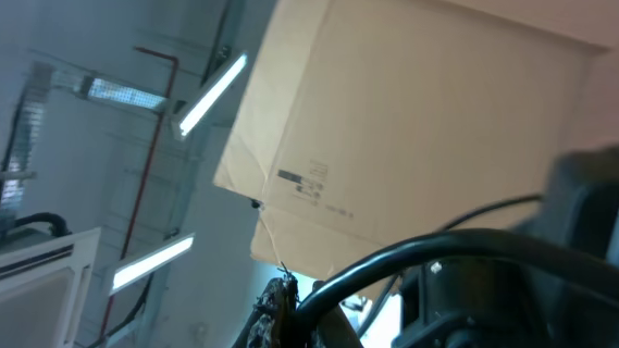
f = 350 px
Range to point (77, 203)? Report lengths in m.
In camera coordinates, point (77, 203) has a depth of 3.411m.
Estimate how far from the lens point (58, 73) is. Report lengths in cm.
Looking through the camera, point (58, 73) is about 192.9cm away.
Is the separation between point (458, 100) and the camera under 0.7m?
No.
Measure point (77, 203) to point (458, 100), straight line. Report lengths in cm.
The segment joining point (77, 203) and point (458, 100) has a length of 367.9cm.
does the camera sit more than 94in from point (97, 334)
Yes.
